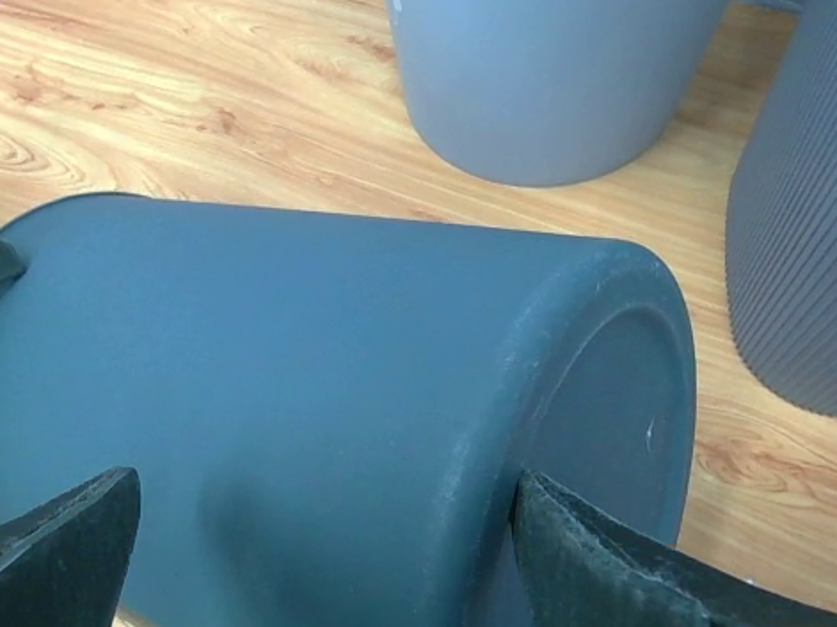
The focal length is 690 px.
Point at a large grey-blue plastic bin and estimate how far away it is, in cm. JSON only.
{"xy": [542, 80], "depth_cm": 37.3}
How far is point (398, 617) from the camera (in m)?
0.142
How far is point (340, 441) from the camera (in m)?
0.156
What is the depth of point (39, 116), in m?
0.556
